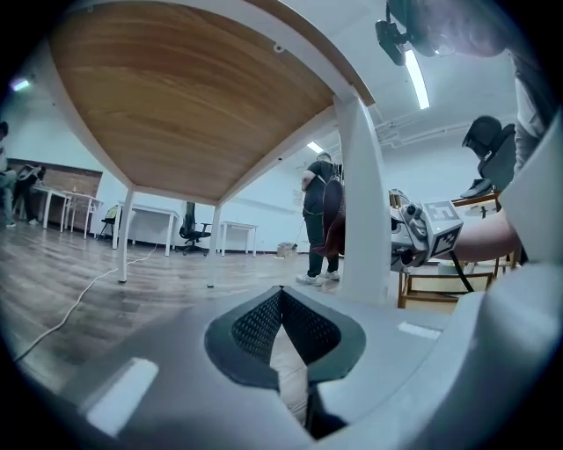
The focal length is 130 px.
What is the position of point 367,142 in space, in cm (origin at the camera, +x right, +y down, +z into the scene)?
(11.9, -11.1, 14.8)

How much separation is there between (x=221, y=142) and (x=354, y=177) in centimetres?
41.1

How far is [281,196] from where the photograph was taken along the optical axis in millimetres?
4083

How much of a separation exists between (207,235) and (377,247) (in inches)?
112.48

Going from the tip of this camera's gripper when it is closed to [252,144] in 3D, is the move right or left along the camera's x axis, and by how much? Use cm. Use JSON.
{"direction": "left", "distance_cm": 9.7}

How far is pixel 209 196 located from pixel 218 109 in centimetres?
81.2

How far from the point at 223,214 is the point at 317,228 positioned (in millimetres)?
2486

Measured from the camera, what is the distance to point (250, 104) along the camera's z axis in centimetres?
23.8

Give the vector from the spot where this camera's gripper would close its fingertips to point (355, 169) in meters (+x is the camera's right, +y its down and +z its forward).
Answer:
(0.095, -0.128, 0.052)

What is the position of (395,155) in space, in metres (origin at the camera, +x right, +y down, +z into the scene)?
(2.915, -1.730, 2.541)

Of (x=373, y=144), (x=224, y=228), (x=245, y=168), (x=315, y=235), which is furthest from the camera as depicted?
(x=224, y=228)

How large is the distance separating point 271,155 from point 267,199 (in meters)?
3.440

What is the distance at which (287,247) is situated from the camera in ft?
12.589

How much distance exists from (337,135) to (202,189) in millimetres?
3872

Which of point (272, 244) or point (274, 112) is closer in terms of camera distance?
point (274, 112)

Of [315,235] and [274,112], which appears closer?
[274,112]

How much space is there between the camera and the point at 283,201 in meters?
4.145

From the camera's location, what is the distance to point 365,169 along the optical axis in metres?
0.150

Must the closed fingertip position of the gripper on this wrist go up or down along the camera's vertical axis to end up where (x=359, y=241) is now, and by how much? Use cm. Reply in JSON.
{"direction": "up", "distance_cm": 3.1}

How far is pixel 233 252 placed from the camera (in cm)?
319.5

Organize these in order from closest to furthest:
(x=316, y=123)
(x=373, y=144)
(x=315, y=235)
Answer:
(x=373, y=144) → (x=316, y=123) → (x=315, y=235)

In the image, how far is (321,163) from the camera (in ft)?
4.591

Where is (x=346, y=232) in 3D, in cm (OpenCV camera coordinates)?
(8.7, 1.3, 16.6)

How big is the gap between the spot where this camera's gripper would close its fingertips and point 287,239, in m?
4.140

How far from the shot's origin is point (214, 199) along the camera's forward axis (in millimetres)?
1032

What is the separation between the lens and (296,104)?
0.766 feet

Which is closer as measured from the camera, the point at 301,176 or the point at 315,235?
the point at 315,235
